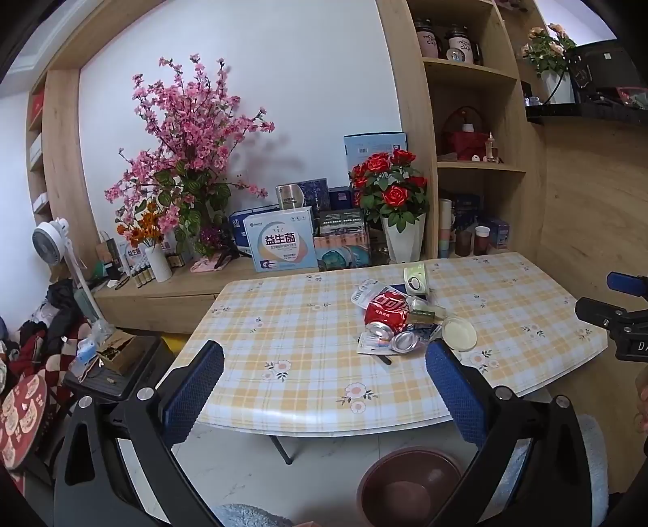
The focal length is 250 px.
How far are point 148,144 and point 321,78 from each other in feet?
3.399

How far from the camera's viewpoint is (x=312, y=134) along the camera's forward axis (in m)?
1.035

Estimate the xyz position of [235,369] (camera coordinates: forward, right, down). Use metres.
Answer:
(0.513, -0.199, 0.230)

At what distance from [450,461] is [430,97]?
1333mm

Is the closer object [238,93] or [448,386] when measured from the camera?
[448,386]

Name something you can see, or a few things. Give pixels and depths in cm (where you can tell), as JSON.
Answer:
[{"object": "crushed red can", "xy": [385, 310], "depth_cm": 53.6}, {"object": "silver can", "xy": [402, 340], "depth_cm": 46.6}, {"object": "low wooden counter", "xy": [170, 288], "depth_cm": 105.8}, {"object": "brown bin", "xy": [409, 482]}, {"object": "table", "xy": [292, 324], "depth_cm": 64.9}, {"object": "fan", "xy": [53, 239]}]

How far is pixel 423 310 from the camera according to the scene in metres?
0.530

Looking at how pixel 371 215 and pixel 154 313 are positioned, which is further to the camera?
pixel 154 313

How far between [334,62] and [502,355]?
1.273m

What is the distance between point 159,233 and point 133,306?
0.454m

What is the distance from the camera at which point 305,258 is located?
3.272 ft

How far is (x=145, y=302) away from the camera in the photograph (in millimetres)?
1061

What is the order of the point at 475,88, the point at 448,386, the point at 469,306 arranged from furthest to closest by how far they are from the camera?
the point at 475,88 > the point at 469,306 > the point at 448,386

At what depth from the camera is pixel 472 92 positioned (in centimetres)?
79.9

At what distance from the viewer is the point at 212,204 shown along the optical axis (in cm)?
118.6

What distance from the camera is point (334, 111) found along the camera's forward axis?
0.977 meters

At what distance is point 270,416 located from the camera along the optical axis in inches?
15.87

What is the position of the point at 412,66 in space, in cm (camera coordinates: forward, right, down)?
(61.5, 31.6, -71.2)
